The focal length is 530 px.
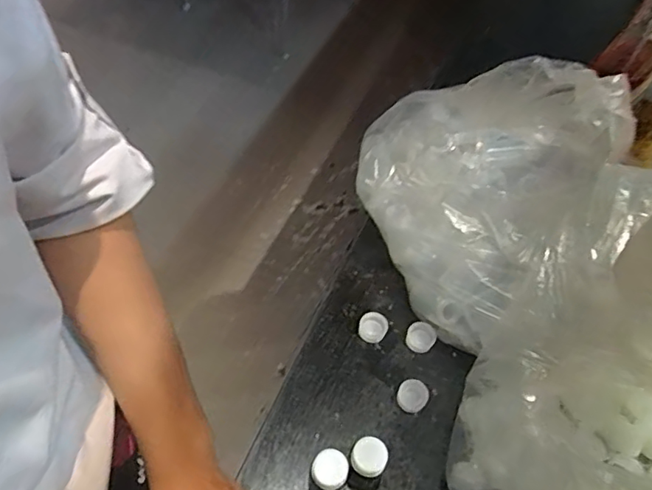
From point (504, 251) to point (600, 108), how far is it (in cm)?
13.8

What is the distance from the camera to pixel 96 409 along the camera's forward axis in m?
0.372

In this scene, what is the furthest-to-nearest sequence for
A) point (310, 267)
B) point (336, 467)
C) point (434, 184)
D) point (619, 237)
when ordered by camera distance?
1. point (310, 267)
2. point (434, 184)
3. point (336, 467)
4. point (619, 237)

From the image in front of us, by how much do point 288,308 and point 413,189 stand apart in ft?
3.150

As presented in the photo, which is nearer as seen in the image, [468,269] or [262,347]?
[468,269]

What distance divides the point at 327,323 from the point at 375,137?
196mm

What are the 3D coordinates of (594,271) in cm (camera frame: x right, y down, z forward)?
(13.9, 1.4, 27.7)

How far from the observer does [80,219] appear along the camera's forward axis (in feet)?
1.096

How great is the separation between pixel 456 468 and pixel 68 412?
0.280 m

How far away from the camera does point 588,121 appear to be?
341 mm

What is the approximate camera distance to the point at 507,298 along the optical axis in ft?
1.431

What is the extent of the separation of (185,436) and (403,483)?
177 millimetres

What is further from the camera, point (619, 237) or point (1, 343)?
point (619, 237)

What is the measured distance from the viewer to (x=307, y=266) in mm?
1548

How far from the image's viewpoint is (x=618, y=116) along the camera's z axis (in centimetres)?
33.3

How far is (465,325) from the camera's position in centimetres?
46.4

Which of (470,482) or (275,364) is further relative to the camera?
(275,364)

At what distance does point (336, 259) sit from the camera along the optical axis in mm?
1524

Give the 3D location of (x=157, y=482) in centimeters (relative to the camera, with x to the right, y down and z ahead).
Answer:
(-11.5, 16.2, 36.5)

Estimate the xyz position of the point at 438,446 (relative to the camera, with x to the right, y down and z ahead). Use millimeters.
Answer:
(92, 165, 439)

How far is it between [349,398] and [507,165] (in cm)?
29.1

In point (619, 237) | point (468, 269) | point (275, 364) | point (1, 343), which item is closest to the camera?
point (1, 343)

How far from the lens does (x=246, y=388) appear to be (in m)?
1.323
